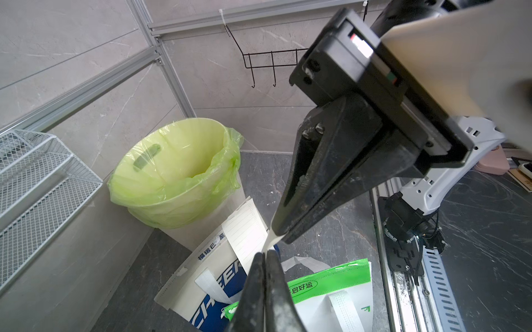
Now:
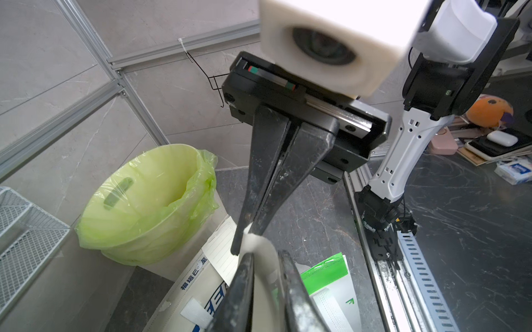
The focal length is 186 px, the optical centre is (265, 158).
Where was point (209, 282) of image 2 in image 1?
[223, 257]
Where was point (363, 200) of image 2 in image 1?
[390, 207]
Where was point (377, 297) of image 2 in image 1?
[389, 307]
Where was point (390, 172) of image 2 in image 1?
[429, 182]
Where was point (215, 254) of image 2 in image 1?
[233, 232]
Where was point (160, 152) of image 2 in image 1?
[189, 124]
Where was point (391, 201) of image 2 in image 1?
[425, 213]
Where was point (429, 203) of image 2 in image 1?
[463, 223]
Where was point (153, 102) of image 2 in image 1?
[185, 74]
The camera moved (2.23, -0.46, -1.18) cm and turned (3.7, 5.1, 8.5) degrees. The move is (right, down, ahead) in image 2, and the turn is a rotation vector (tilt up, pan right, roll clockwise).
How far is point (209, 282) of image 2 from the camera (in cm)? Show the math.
Same point in image 1: (223, 257)
Lens distortion: small, but non-square pixels can throw off triangulation
Estimated depth ≈ 32.5 cm
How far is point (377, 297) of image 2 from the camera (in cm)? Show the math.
Same point in image 1: (389, 307)
Lens distortion: small, but non-square pixels can throw off triangulation
Estimated depth ≈ 43.1 cm
